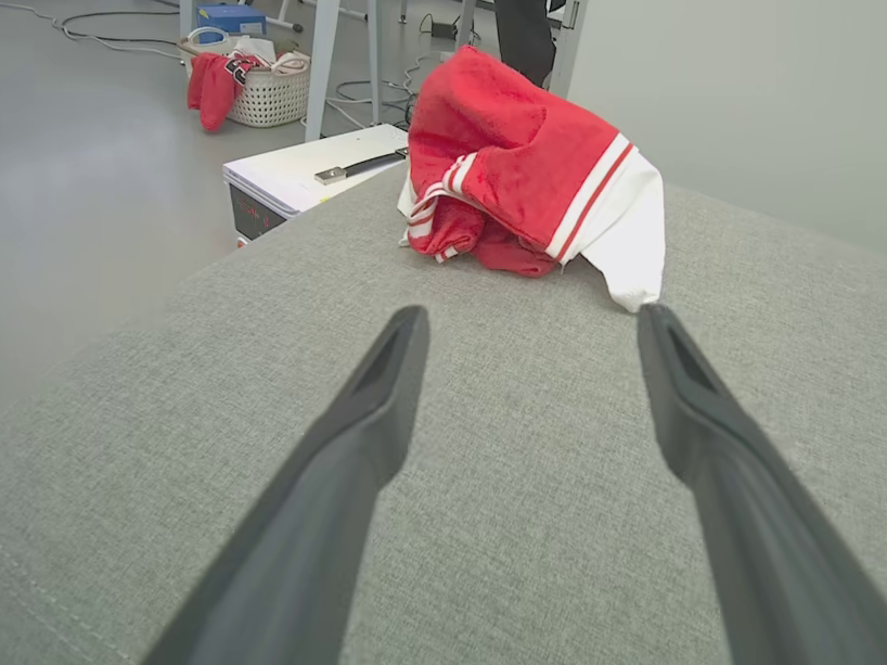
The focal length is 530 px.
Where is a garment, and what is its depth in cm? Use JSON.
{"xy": [534, 187], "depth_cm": 29.6}
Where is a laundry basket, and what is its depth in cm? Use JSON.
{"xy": [273, 97], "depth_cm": 123.9}
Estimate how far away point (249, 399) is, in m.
0.238
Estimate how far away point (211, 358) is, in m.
0.256
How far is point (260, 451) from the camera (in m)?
0.219
